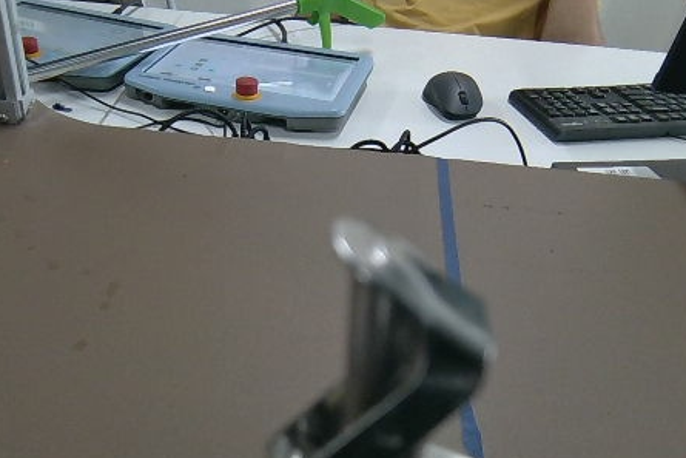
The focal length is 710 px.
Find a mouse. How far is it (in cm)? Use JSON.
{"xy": [452, 94], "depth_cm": 95.9}
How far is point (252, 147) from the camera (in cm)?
63.4
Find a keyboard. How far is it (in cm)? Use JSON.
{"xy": [603, 111], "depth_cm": 95.3}
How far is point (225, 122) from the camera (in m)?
0.878
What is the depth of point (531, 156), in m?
0.876
